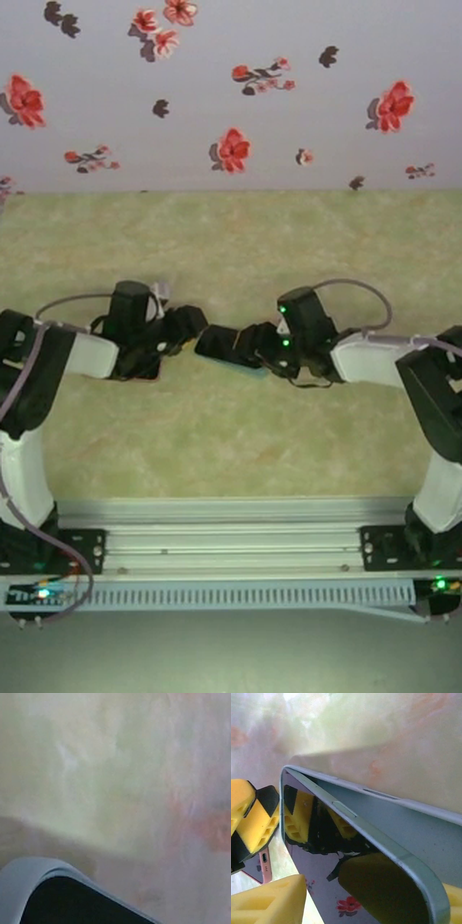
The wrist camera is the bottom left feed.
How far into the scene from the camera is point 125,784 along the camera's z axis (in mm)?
167

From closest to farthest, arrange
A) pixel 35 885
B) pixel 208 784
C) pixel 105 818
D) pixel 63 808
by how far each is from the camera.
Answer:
pixel 35 885 < pixel 63 808 < pixel 105 818 < pixel 208 784

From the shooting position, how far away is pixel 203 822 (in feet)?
0.808

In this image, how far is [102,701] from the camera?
0.149 m

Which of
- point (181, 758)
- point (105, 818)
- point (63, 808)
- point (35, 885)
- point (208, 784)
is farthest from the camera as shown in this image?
point (208, 784)

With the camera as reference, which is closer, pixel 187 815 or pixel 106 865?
pixel 106 865

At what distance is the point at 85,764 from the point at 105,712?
0.021 metres

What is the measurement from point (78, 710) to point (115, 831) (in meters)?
0.047

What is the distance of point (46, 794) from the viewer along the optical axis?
0.412 feet

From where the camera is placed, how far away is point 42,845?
12.6 centimetres

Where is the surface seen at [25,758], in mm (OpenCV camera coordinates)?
(-23, -13, 117)

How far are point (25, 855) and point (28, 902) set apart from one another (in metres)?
0.017

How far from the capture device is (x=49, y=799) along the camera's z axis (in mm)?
127

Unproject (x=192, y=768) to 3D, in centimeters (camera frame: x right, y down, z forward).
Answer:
(3.7, -1.9, 22.7)

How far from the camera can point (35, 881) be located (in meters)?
0.104

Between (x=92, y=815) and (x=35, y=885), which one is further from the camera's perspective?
(x=92, y=815)

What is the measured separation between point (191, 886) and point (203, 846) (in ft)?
0.080

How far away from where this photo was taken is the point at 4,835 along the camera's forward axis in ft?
0.365

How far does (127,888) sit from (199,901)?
3.41 inches

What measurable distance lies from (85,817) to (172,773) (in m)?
0.072

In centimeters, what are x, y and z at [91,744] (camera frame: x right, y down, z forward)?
(-0.8, -2.0, 14.4)

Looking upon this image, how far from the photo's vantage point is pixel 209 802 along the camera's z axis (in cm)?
25.4

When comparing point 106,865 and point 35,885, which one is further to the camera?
point 106,865
